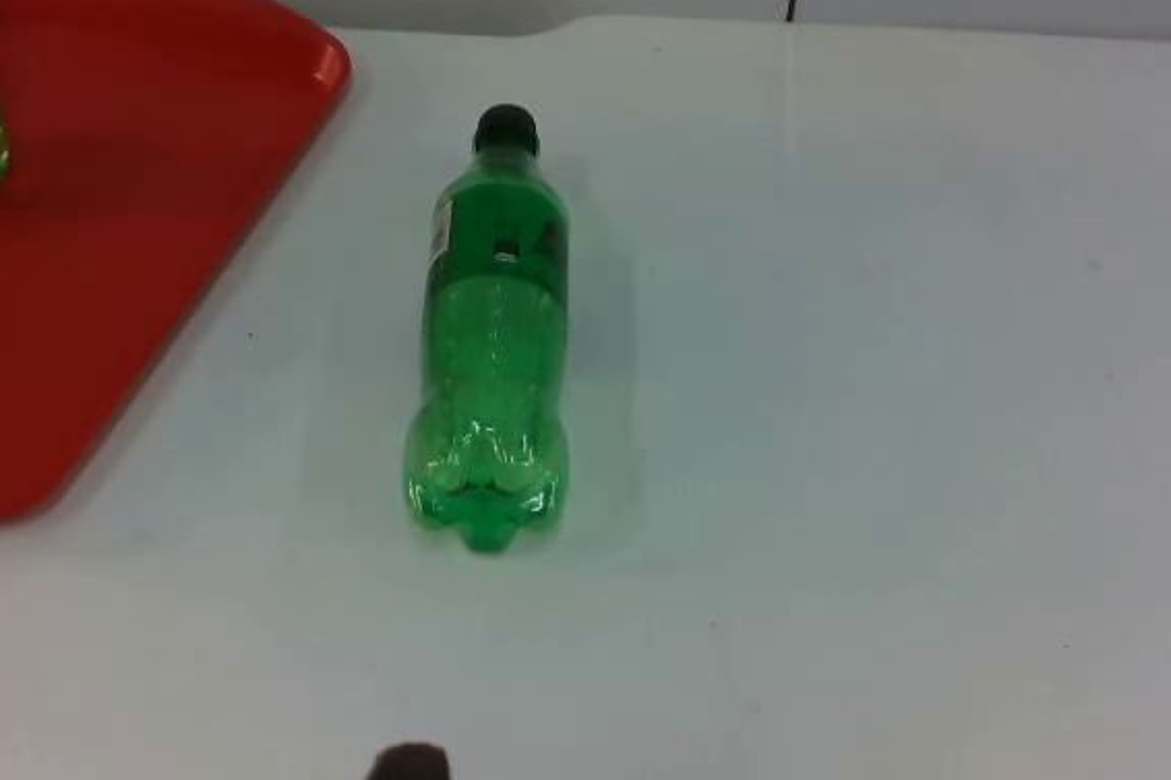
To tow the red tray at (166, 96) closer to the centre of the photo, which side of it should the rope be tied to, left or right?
Right

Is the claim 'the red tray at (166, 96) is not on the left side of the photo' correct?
No

